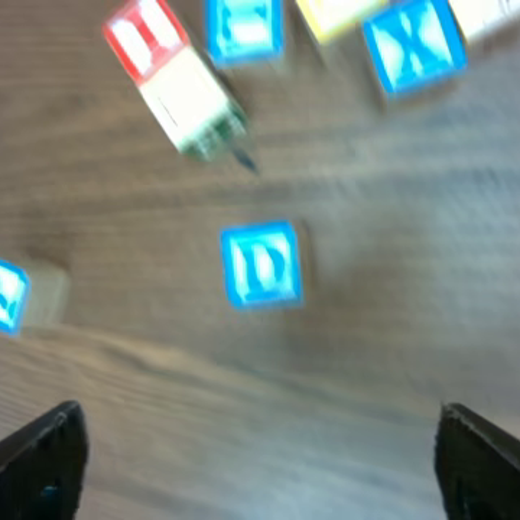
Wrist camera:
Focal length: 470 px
With zero at the image's left edge, would a horizontal ruler reading at the blue-topped block near column 412, row 33 exceed one at the blue-faced block near column 241, row 20?
Yes
After flipping this image so left swaps with right, is the blue-topped block near column 412, row 33 on the right or left?
Left
